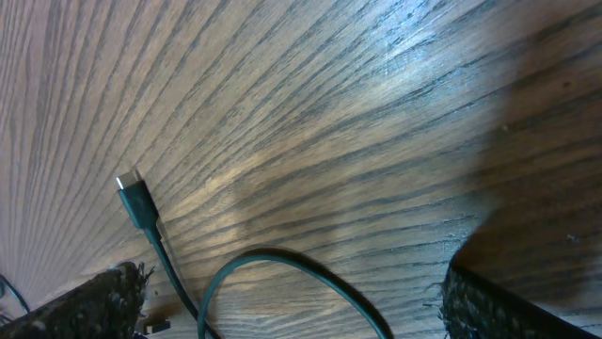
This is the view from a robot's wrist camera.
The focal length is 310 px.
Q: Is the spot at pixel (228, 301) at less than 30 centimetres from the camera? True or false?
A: true
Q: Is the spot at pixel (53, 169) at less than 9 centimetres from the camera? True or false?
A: false
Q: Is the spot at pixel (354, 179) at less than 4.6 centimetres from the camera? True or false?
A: false
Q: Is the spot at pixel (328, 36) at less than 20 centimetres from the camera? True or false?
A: true
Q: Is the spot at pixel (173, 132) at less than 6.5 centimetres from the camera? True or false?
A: false
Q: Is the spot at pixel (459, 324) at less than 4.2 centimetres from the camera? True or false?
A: false
